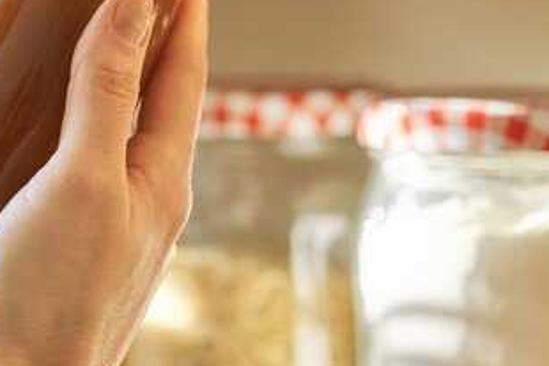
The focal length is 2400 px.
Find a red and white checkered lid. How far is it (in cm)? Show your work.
Position in the image: (282, 114)
Edges: (201, 121), (374, 101)
Span in pixels = sqrt((374 - 201)^2 + (121 - 101)^2) = 174 px
Physical span: about 7.9 cm
Depth = focal length * physical span / span in pixels = 2400 * 7.9 / 174 = 109.0 cm
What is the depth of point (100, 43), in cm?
83.3
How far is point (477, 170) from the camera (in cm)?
96.5
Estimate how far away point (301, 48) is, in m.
1.197
